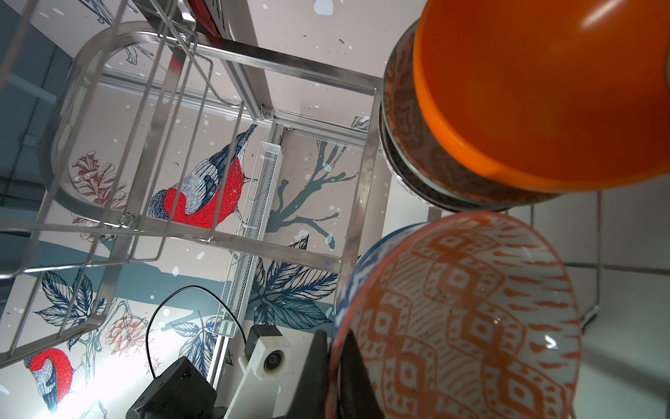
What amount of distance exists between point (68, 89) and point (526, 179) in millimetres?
321

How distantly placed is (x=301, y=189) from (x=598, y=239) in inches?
24.43

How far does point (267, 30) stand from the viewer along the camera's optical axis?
428mm

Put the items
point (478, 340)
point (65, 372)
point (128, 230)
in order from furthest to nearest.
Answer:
point (65, 372) → point (128, 230) → point (478, 340)

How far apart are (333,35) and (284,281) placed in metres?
0.568

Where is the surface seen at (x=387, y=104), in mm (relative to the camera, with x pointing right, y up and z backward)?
(30, 53, -133)

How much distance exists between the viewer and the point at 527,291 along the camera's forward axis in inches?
4.46

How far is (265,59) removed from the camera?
21.3 centimetres

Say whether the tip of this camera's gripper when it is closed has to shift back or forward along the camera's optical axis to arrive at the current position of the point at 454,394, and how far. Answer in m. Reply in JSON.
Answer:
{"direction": "forward", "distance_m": 0.030}

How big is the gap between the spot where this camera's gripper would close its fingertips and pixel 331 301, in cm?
61.8

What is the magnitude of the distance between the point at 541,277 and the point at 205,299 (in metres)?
0.742

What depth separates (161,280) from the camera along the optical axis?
651 millimetres

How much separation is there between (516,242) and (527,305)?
0.116 ft

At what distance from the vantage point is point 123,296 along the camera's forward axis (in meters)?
0.639

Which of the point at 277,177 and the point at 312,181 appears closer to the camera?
the point at 277,177

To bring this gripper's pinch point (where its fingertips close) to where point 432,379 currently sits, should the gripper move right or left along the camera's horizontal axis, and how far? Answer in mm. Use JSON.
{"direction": "right", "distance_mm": 55}

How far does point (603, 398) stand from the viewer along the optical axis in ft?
0.438

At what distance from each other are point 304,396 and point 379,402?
78 millimetres

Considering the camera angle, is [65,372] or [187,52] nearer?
[187,52]

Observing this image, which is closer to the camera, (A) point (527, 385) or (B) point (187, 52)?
(A) point (527, 385)

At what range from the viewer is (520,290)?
0.378 feet

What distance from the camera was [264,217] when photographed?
0.635 meters

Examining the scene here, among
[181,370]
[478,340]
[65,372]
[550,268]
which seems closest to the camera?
[550,268]

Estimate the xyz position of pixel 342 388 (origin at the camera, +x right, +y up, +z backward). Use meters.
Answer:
(0.002, -0.049, -0.068)

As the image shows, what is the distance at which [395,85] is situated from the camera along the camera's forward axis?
13.2 centimetres

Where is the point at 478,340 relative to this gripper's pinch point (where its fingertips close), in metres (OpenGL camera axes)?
(0.081, -0.019, -0.035)

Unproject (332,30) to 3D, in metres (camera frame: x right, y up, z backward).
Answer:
(-0.002, 0.279, -0.398)
